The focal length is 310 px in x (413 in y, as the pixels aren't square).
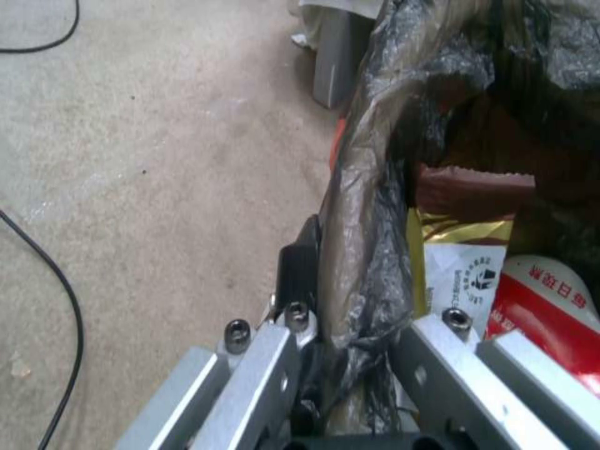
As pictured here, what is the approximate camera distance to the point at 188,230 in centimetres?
50.2

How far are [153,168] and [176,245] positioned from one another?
0.143 m

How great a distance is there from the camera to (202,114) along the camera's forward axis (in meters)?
0.651

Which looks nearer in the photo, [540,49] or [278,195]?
[540,49]

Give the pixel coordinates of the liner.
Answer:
(354, 250)

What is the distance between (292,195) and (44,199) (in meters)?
0.409

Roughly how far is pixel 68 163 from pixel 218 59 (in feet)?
1.280

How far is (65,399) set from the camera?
326mm

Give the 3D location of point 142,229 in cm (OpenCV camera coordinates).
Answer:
(-25.2, 0.0, 48.9)

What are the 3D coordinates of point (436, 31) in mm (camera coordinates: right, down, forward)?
(65, -69, 142)

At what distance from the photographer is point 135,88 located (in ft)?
2.167

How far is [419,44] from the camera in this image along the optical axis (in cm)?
14.0

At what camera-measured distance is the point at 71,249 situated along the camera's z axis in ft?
1.481

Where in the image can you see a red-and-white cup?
[550,312]

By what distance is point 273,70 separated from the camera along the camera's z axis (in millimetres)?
782

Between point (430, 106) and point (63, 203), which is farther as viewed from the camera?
point (63, 203)

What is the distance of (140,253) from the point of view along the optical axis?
0.467 metres

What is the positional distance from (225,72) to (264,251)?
1.360 ft

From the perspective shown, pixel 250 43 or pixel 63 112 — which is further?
pixel 250 43
